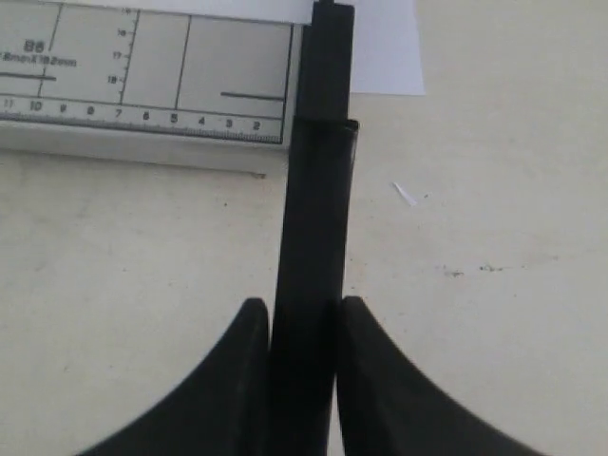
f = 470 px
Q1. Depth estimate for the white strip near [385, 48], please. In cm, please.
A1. 22

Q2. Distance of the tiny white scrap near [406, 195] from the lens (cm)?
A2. 20

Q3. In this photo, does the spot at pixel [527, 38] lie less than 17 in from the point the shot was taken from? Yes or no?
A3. yes

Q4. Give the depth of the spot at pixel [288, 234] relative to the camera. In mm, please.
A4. 110

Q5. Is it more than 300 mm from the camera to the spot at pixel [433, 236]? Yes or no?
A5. no

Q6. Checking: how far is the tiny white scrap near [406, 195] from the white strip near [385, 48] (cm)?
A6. 7

